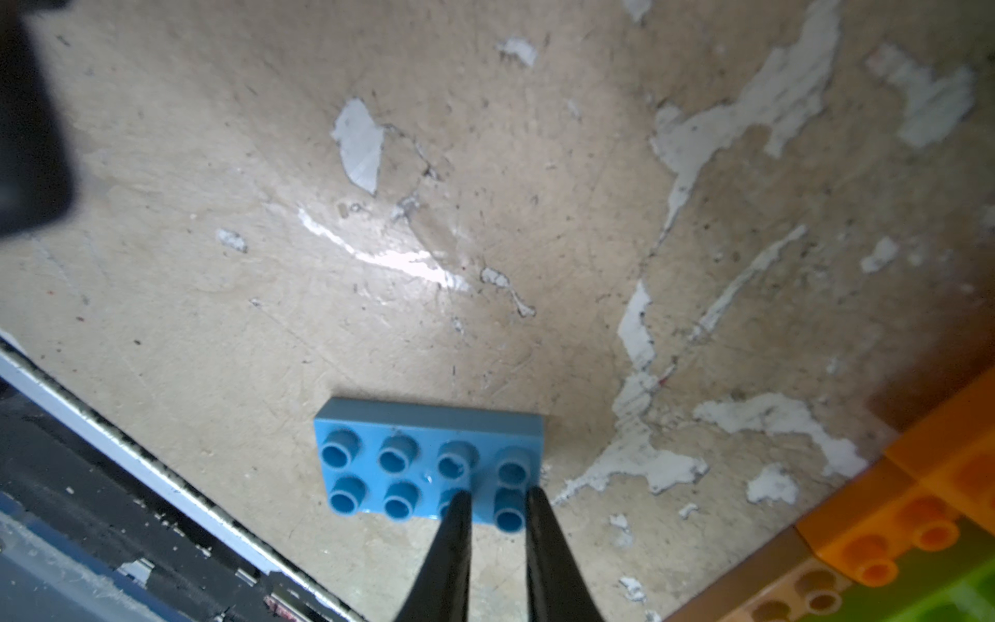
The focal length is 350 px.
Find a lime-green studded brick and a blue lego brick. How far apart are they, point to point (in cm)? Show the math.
Lime-green studded brick: at (903, 601), depth ≈ 9.0 cm
Blue lego brick: at (399, 454), depth ≈ 9.3 cm
Difference in the image plane ≈ 13.6 cm
Depth difference = 9.3 − 9.0 = 0.3 cm
Straight-line distance = √(difference in the image plane² + depth difference²) = √(13.6² + 0.3²) = 13.6 cm
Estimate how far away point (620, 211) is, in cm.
8.0
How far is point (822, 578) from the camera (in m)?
0.099
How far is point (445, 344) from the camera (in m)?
0.096
